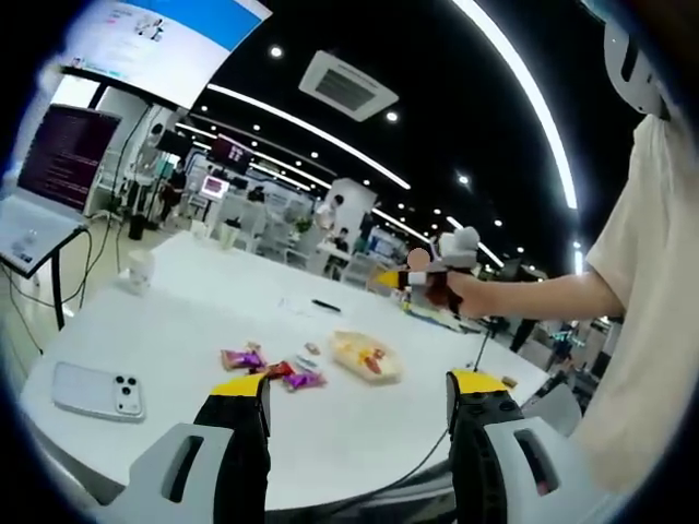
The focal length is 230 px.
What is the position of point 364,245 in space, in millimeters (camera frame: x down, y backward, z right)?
(-465, -4920, 222)

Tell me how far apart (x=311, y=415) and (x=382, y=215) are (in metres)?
5.106

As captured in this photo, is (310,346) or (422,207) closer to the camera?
(310,346)

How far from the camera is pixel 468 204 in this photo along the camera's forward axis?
431.3 centimetres

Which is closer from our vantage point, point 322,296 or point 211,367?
point 211,367

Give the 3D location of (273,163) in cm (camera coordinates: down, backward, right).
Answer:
(-259.3, -513.9, -200.4)

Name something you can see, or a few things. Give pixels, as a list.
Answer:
- shallow clear container (366, 356)
- white phone (96, 391)

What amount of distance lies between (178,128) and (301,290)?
6.784 meters

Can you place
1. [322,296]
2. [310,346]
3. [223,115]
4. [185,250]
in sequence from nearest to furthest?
[310,346], [185,250], [322,296], [223,115]

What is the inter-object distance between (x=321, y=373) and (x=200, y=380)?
0.810ft

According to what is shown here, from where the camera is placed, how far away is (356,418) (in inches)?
13.80

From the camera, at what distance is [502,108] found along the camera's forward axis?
63.69 inches

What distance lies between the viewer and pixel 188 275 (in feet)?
1.841

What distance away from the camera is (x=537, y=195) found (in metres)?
2.665

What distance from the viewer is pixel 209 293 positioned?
0.540 metres

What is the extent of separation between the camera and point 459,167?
10.711ft

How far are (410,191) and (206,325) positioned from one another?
5.331 metres

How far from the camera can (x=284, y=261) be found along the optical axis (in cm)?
248.4
